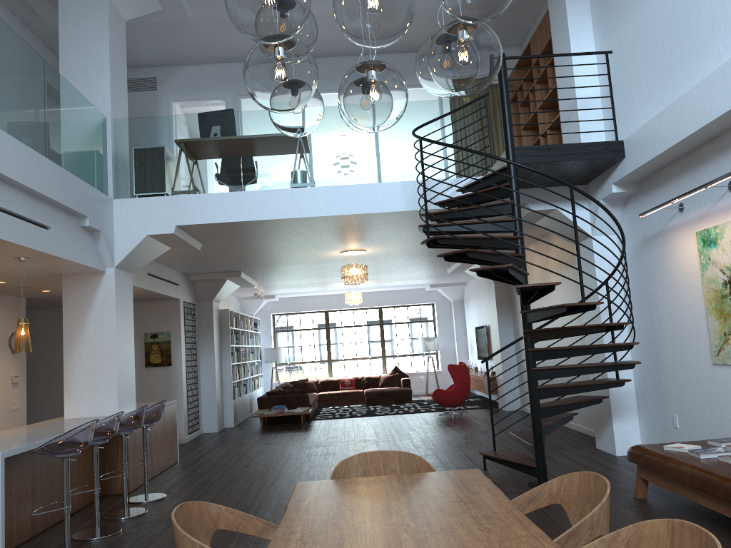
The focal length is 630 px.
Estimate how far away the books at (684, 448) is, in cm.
501.6
